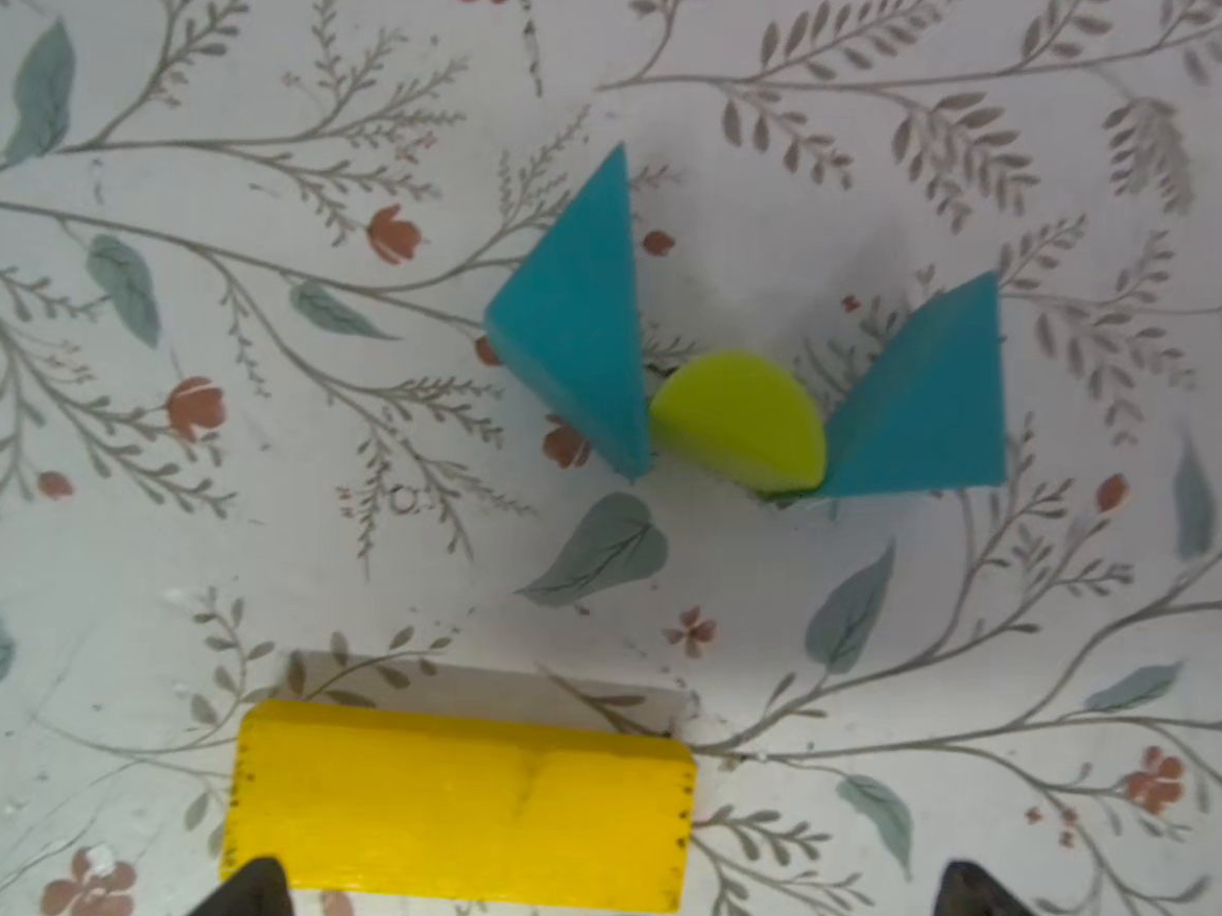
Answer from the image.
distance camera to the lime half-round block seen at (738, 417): 13.1 centimeters
